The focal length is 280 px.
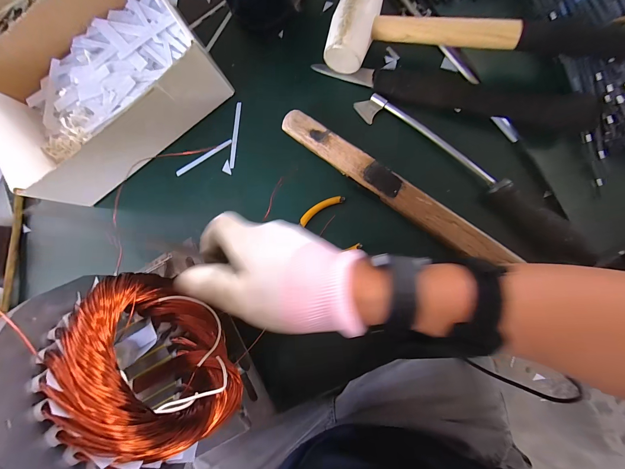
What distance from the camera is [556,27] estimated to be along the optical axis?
0.254 metres

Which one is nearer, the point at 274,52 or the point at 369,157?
the point at 369,157

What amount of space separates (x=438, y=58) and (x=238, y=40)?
9.33 inches

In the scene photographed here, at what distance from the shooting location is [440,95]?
28.7 centimetres

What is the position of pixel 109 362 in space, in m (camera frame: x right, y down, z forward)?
(-0.110, 0.070, 0.150)

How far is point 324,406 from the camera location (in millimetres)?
472

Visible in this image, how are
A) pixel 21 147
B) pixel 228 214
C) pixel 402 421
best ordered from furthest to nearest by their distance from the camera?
pixel 402 421 → pixel 21 147 → pixel 228 214

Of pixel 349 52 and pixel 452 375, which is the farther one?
pixel 452 375

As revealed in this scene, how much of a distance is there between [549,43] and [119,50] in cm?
45.5

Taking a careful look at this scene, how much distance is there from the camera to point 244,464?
0.445 metres

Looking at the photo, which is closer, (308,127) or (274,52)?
(308,127)

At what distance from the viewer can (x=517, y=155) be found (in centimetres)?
27.2

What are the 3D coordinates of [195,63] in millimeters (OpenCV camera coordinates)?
(-115, -167, 272)

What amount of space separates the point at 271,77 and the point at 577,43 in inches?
11.82

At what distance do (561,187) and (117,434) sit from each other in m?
0.398

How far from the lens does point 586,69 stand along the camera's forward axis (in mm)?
246

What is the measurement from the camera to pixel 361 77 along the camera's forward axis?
0.304 metres

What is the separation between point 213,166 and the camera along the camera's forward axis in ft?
1.095

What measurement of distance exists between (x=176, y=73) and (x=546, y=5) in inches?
14.01

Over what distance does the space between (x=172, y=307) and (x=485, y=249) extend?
0.925 ft

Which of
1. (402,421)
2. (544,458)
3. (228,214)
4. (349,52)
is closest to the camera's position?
(228,214)

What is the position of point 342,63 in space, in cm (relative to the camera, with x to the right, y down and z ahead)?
(3.1, -17.6, 28.5)

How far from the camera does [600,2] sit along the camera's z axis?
238 millimetres
